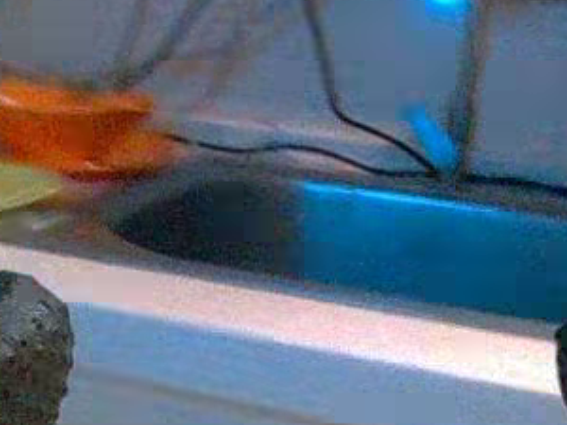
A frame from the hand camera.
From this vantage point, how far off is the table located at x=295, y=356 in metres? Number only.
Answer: 0.331
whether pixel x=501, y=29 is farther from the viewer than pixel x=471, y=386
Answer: Yes.
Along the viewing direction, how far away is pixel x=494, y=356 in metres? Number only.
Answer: 0.338
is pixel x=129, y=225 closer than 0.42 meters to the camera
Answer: No.
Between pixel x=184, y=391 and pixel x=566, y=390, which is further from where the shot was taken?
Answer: pixel x=184, y=391
